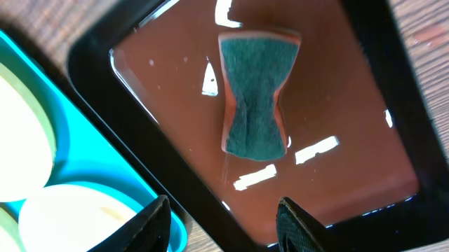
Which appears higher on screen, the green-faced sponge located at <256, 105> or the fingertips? The green-faced sponge located at <256, 105>
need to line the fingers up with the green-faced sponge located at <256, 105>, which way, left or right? Right
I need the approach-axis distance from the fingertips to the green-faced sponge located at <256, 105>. About 3.0 in
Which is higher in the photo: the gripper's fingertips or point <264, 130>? Point <264, 130>
